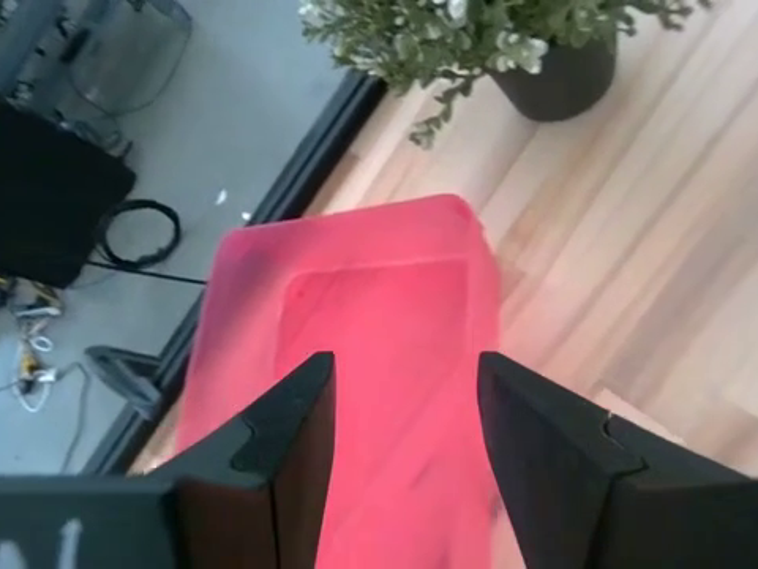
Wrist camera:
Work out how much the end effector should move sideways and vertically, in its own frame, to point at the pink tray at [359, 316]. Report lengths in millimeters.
left: 13 and down: 85
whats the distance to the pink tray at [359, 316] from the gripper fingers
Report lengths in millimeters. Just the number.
249
